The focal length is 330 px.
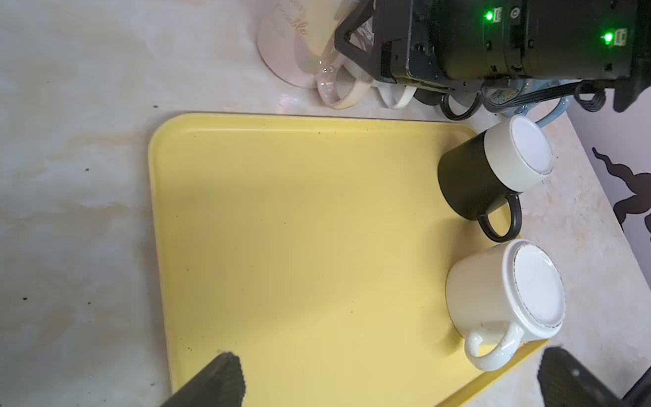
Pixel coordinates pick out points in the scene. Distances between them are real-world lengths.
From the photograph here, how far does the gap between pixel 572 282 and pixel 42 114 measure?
0.577 metres

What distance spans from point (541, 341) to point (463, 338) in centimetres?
11.3

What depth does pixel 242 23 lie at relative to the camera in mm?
350

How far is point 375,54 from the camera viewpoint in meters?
0.215

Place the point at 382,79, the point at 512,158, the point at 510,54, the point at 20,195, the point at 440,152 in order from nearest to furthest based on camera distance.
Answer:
the point at 510,54, the point at 382,79, the point at 20,195, the point at 512,158, the point at 440,152

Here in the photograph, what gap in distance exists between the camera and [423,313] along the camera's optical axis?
31.0 centimetres

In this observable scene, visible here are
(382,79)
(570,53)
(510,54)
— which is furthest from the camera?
(382,79)

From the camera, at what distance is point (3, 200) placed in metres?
0.235

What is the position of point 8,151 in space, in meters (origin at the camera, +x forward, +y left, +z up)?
(0.244, 0.189, 0.031)

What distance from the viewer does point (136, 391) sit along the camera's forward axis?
0.225 meters

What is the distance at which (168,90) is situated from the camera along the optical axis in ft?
0.970

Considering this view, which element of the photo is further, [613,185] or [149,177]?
[613,185]

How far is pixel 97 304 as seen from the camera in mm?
233

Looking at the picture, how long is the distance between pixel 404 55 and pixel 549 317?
9.44 inches

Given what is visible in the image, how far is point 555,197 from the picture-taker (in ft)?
1.550

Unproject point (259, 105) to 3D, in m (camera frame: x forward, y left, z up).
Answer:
(0.324, 0.059, 0.087)

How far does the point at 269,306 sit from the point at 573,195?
1.722 feet

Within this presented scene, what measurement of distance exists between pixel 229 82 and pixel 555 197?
19.23 inches

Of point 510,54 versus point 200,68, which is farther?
point 200,68

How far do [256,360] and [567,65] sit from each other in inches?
10.10

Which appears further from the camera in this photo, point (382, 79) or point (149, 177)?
point (149, 177)

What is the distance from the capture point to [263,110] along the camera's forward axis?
32.4 centimetres

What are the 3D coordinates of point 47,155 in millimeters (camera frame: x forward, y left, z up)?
(251, 173, 30)
